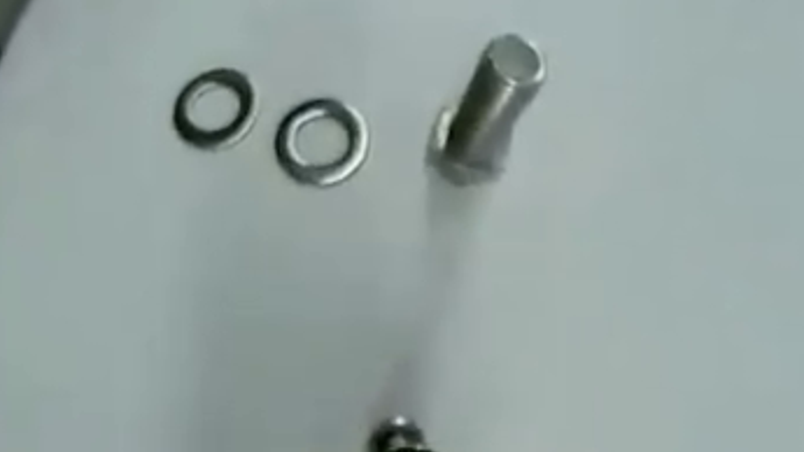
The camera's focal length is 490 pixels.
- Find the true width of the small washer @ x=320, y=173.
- Roughly 3.5 centimeters.
